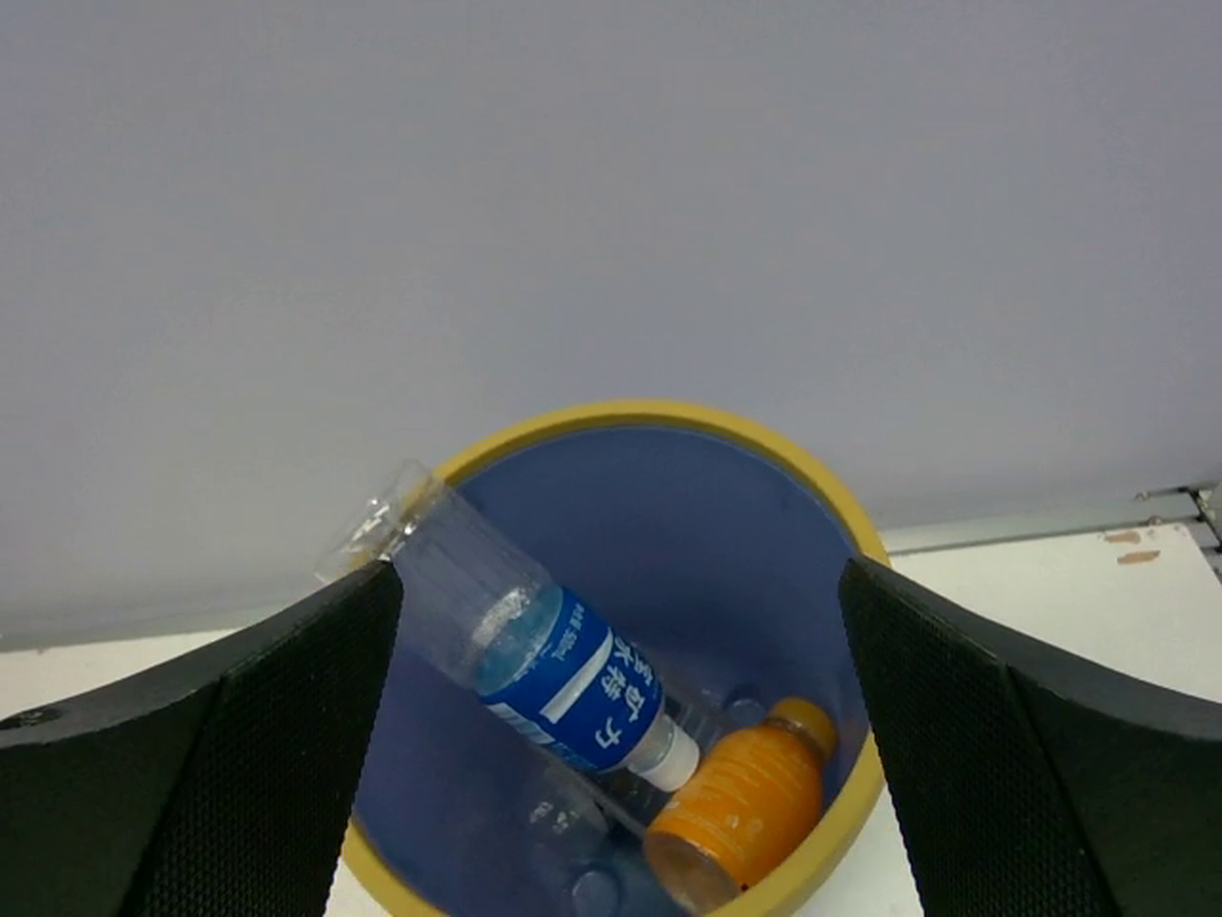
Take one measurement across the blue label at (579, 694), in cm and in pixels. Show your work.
Real size ≈ 5.9 cm
Opposite edges: (540, 744), (622, 640)
Apparent size = √((622 - 540)² + (744 - 640)²) = 132 px
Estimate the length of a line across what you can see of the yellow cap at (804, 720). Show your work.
Real size ≈ 3.6 cm
Opposite edges: (779, 701), (835, 744)
Apparent size = √((835 - 779)² + (744 - 701)²) = 71 px
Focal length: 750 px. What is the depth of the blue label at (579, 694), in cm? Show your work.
Depth = focal length · real size / apparent size = 750 · 5.9 / 132 = 33.5 cm
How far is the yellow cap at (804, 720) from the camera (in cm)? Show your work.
Depth = focal length · real size / apparent size = 750 · 3.6 / 71 = 38.0 cm
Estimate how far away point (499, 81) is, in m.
0.361
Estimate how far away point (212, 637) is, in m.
0.682
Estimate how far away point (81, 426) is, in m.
0.532
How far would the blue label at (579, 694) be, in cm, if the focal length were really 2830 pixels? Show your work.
Depth = focal length · real size / apparent size = 2830 · 5.9 / 132 = 126.5 cm
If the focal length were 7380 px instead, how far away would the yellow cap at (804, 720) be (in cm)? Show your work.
Depth = focal length · real size / apparent size = 7380 · 3.6 / 71 = 374.2 cm
